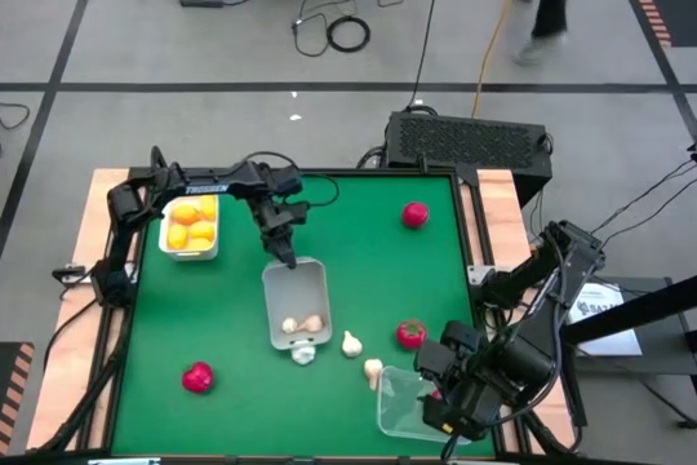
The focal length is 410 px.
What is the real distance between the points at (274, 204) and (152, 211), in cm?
27.1
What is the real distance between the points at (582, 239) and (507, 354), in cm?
26.7
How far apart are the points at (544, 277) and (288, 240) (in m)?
0.496
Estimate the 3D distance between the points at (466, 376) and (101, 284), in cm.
75.3
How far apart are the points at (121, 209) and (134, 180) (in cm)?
6.6
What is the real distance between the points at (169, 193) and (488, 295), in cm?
70.5
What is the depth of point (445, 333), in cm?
72.5
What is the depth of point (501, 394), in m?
0.554
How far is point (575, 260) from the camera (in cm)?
59.1
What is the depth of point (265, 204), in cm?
90.1
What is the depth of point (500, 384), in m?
0.552
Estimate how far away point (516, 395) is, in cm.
54.6
